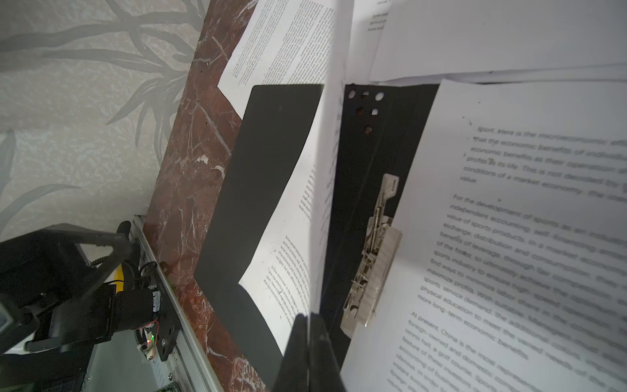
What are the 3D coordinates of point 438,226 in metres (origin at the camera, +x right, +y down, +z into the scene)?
(0.094, 0.019, 0.156)

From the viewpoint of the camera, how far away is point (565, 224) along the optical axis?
119 millimetres

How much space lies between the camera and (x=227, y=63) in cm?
41.4

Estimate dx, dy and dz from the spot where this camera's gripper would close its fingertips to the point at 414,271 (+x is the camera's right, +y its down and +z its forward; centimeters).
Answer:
(8.1, 0.0, 6.8)

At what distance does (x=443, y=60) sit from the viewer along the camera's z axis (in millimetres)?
174

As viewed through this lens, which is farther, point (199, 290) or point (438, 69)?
point (199, 290)

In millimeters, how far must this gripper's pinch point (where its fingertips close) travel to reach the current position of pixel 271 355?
183

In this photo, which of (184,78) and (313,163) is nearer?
(313,163)

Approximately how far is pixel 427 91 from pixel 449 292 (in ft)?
0.466

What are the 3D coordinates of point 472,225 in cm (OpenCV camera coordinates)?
(10.9, 1.7, 14.4)

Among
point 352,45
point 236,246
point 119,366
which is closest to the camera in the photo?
point 352,45

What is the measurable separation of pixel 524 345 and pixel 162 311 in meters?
0.487

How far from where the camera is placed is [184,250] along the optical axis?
1.336 ft

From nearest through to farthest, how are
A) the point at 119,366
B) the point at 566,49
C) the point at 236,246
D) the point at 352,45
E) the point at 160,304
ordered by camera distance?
the point at 566,49, the point at 352,45, the point at 236,246, the point at 160,304, the point at 119,366

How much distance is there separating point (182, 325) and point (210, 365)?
97mm

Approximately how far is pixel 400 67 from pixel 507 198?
0.131 m

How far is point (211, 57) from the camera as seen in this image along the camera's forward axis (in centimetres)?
47.2

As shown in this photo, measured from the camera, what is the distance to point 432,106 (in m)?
0.171

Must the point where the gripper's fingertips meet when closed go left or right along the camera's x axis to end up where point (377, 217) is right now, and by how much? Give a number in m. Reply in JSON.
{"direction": "right", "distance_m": 0.061}

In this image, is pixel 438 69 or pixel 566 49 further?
pixel 438 69

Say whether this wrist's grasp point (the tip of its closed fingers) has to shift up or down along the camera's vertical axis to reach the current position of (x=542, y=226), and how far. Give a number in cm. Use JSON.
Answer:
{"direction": "up", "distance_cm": 3.5}

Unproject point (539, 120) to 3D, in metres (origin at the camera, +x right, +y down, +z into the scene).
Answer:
(0.138, -0.043, 0.130)

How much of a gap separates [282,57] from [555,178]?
308 millimetres

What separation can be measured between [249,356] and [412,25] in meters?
0.360

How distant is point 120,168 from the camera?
582mm

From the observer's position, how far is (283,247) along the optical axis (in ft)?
0.823

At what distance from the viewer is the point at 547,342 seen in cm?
11.8
